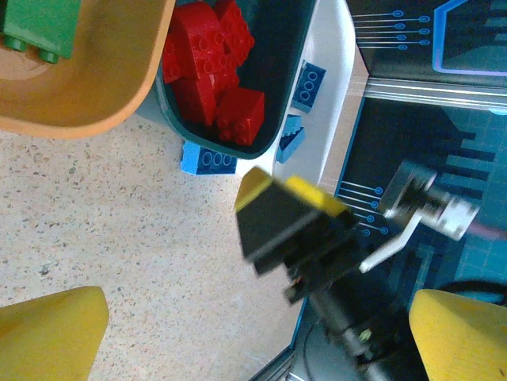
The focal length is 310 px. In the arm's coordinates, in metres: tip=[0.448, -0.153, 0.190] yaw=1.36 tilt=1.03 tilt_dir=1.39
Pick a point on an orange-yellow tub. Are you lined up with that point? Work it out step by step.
Orange-yellow tub: pixel (78, 97)
Where the gripper would land if it went straight down: (1, 182)
Offset right in the picture ≈ 0.037 m
Offset up in the picture ≈ 0.046 m
Picture right, in the arm's axes = (cos(yaw), sin(yaw)) = (cos(1.36), sin(1.36)) = (0.209, 0.978)
Picture up, in the arm's axes = (-sin(yaw), cos(yaw)) = (-0.978, 0.209)
Move = offset right · picture right + offset up · picture up = 0.037 · (0.209, 0.978) + 0.046 · (-0.978, 0.209) = (-0.037, 0.046) m
New position = tip + move = (0.448, -0.153) + (-0.037, 0.046) = (0.411, -0.107) m
Distance to move = √((-0.037)² + 0.046²) = 0.059 m
Lined up (within 0.02 m)? 0.059 ≥ 0.02, so no
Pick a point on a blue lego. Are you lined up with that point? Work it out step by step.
Blue lego: pixel (200, 160)
Where the gripper would land if it went straight down: (1, 182)
Offset right in the picture ≈ 0.141 m
Offset up in the picture ≈ -0.026 m (measured parallel to the ground, though from here the point appears above the landing spot)
Picture right, in the arm's axes = (cos(yaw), sin(yaw)) = (cos(1.36), sin(1.36)) = (0.209, 0.978)
Picture up, in the arm's axes = (-sin(yaw), cos(yaw)) = (-0.978, 0.209)
Move = offset right · picture right + offset up · picture up = 0.141 · (0.209, 0.978) + (-0.026) · (-0.978, 0.209) = (0.055, 0.132) m
New position = tip + move = (0.448, -0.153) + (0.055, 0.132) = (0.503, -0.021) m
Distance to move = √(0.055² + 0.132²) = 0.143 m
Lined up (within 0.02 m)? 0.143 ≥ 0.02, so no
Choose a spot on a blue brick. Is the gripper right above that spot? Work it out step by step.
Blue brick: pixel (289, 143)
Where the gripper would land if it went straight down: (1, 182)
Offset right in the picture ≈ 0.300 m
Offset up in the picture ≈ -0.048 m (measured parallel to the ground, though from here the point appears above the landing spot)
Picture right, in the arm's axes = (cos(yaw), sin(yaw)) = (cos(1.36), sin(1.36)) = (0.209, 0.978)
Picture up, in the arm's axes = (-sin(yaw), cos(yaw)) = (-0.978, 0.209)
Move = offset right · picture right + offset up · picture up = 0.300 · (0.209, 0.978) + (-0.048) · (-0.978, 0.209) = (0.110, 0.283) m
New position = tip + move = (0.448, -0.153) + (0.110, 0.283) = (0.558, 0.130) m
Distance to move = √(0.110² + 0.283²) = 0.304 m
Lined up (within 0.02 m)? 0.304 ≥ 0.02, so no
